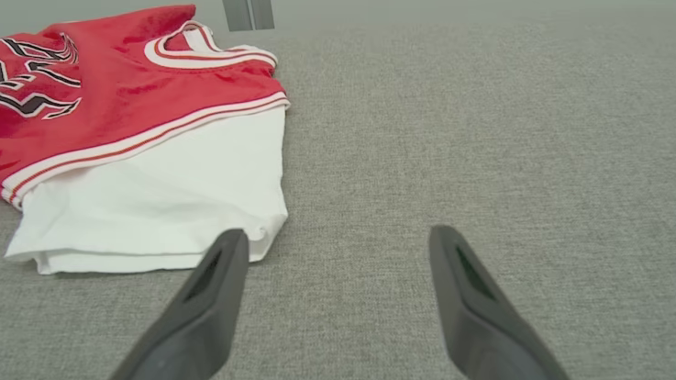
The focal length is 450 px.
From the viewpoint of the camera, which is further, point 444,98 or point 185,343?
point 444,98

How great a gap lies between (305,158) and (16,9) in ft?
2.451

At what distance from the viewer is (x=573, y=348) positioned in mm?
166

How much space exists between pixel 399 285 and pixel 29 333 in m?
0.154

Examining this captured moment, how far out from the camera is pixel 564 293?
18.3 cm

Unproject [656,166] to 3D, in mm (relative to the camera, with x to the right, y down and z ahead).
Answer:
(163, -12, 236)

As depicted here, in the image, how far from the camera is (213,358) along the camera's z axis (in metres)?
0.081

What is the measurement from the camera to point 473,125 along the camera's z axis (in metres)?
0.268

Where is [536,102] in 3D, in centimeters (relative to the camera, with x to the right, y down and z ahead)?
(12.2, -5.4, 28.5)

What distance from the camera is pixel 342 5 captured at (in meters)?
0.719

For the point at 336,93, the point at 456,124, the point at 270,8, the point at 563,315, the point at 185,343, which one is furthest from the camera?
the point at 270,8

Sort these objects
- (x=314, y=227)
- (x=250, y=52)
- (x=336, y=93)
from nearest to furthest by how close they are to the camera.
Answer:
(x=314, y=227)
(x=336, y=93)
(x=250, y=52)

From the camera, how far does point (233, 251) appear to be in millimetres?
96

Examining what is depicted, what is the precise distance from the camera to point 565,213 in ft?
0.700

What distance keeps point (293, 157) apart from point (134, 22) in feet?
0.856

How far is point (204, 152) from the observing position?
248mm

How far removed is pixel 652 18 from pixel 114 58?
450 mm

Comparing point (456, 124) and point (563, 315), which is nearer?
point (563, 315)

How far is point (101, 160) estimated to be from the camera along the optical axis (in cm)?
24.6

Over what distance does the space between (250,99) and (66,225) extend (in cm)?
13.2

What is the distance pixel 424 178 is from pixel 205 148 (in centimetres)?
12.0

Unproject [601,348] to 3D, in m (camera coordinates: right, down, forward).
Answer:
(0.096, 0.058, 0.166)

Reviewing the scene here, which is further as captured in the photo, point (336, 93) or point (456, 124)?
point (336, 93)
